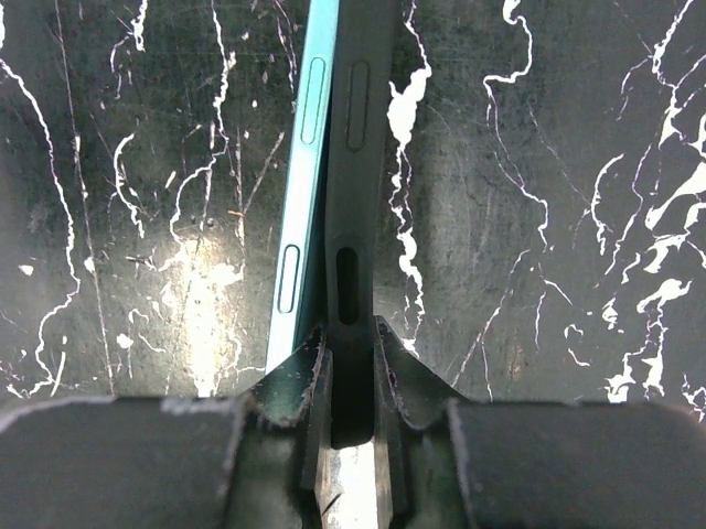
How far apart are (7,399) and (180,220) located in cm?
12.3

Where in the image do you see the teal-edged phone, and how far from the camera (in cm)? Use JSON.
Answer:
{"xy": [298, 209], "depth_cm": 9.9}

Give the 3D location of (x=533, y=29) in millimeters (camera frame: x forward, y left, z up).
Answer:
(155, -64, 87)

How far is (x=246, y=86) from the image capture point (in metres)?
0.160

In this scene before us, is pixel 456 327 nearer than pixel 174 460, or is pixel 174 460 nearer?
pixel 174 460

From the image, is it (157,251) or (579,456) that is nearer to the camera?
(579,456)

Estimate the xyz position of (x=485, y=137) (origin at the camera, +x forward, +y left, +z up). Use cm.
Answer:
(16.6, -4.9, 5.1)

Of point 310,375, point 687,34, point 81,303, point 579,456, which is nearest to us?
point 579,456

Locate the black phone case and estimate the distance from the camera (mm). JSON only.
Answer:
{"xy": [355, 165], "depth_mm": 97}

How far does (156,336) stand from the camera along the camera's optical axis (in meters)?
0.189

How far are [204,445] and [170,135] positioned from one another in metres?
0.158

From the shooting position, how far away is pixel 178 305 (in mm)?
185

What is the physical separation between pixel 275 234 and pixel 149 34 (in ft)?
0.278

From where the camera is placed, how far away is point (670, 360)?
194mm

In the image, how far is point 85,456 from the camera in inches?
1.26

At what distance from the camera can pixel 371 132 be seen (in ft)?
0.313

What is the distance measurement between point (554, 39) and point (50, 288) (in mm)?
224

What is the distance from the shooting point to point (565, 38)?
15.6 cm

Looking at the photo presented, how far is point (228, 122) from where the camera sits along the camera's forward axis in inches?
6.44
